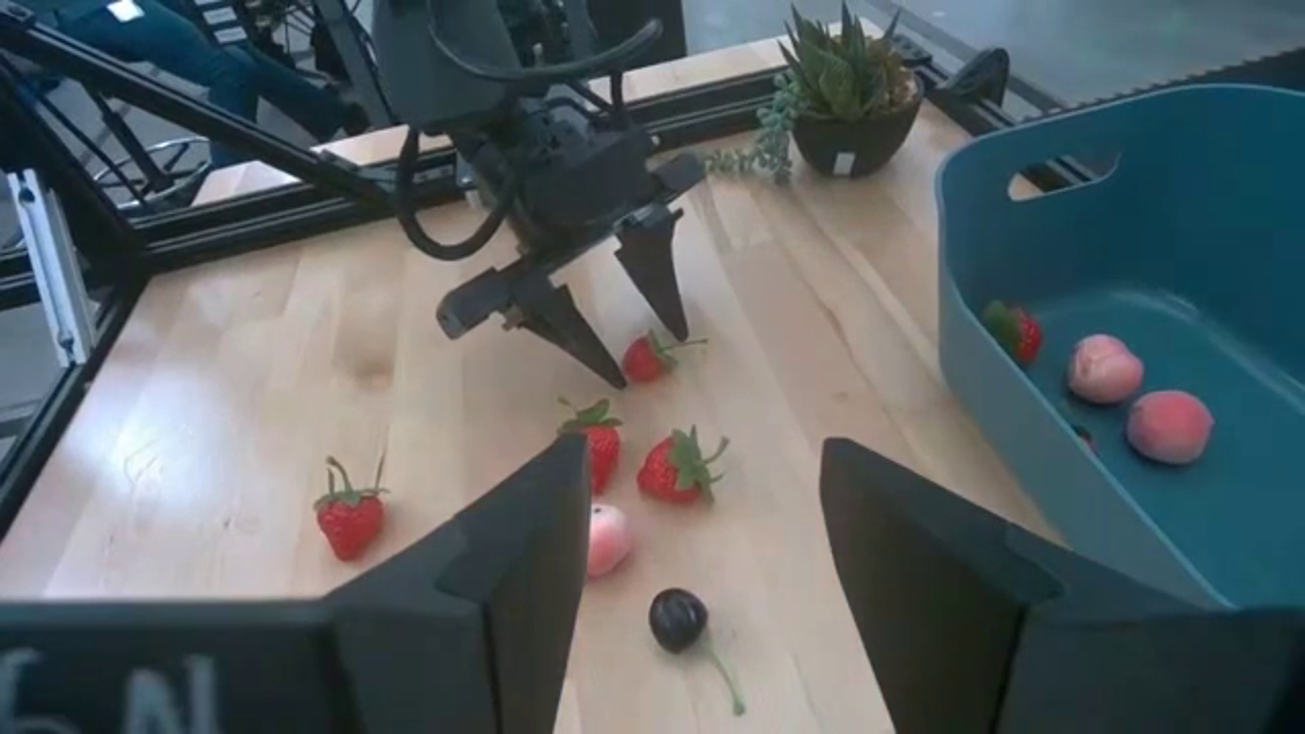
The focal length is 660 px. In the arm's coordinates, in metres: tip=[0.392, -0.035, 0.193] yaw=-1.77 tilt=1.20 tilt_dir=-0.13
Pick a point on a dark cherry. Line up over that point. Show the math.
Dark cherry: pixel (677, 616)
Going straight down, the gripper lands: below the image
Error right in the image ≈ -0.029 m
Error up in the image ≈ 0.067 m
Image right, in the arm's axes = (cos(yaw), sin(yaw)) = (cos(-1.77), sin(-1.77)) = (-0.198, -0.980)
Image up, in the arm's axes = (-sin(yaw), cos(yaw)) = (0.980, -0.198)
Move = error right * image right + error up * image up = -0.029 * (-0.198, -0.980) + 0.067 * (0.980, -0.198) = (0.071, 0.015) m
Goal = tip + move = (0.392, -0.035) + (0.071, 0.015) = (0.463, -0.020) m
Length of the move = sqrt(0.071^2 + 0.015^2) = 0.073 m
Lined up before the move (within 0.02 m)? 0.073 >= 0.02, so no
